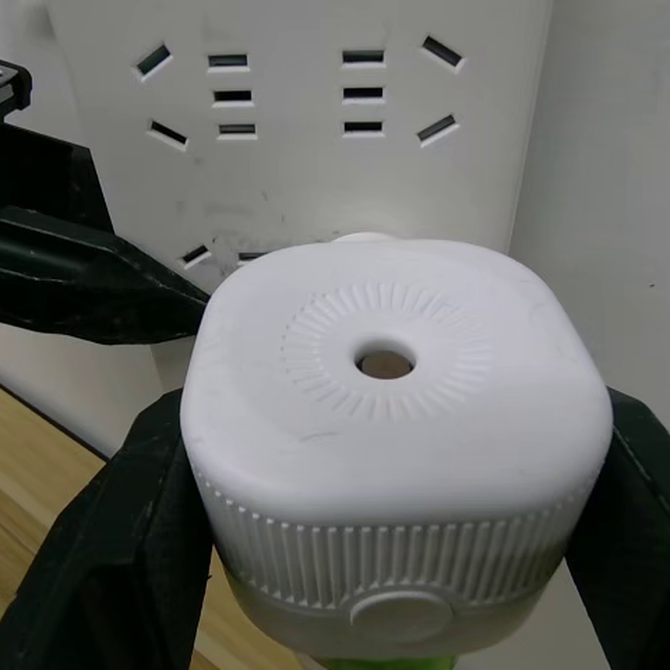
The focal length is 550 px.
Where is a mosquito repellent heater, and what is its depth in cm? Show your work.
Pixel: (397, 405)
Edge pixels: (187, 449), (605, 449)
Size in pixels = 605 − 187 = 418 px
True size ≈ 5.0 cm
Depth = focal length × true size ÷ size in pixels = 550 × 5.0 ÷ 418 = 6.6 cm
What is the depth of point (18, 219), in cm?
12.1
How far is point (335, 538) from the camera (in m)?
0.061
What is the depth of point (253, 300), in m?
0.085
